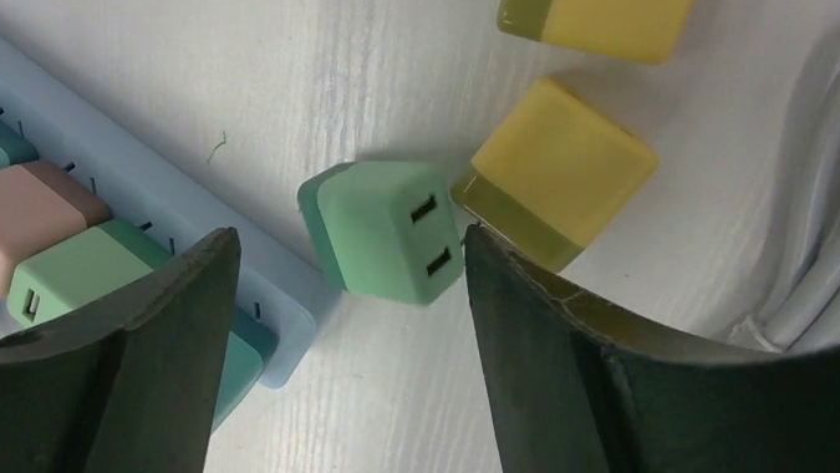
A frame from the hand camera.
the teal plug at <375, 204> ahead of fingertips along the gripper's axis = 0.012 meters.
